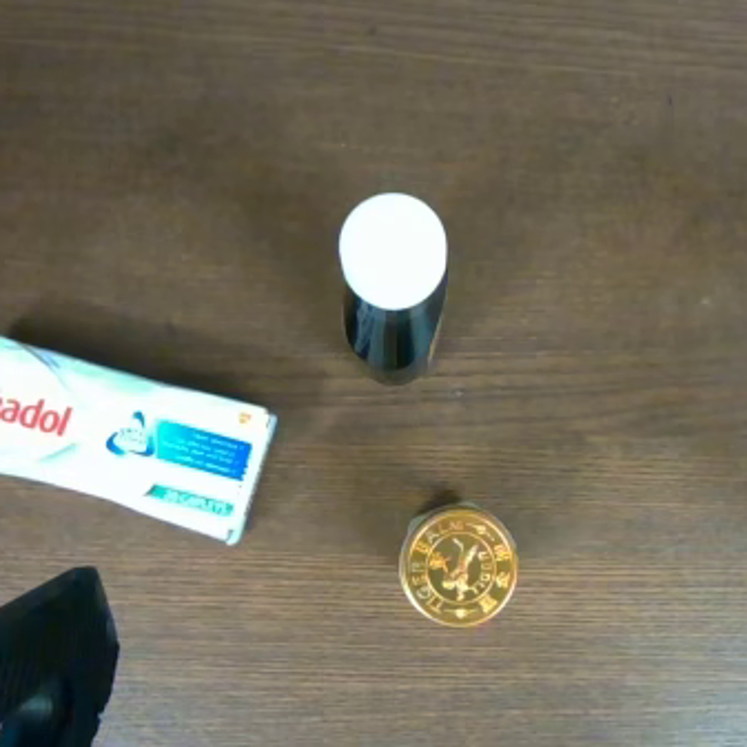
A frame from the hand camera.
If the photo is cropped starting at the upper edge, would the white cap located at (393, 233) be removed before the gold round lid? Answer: Yes
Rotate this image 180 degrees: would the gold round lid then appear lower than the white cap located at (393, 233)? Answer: No
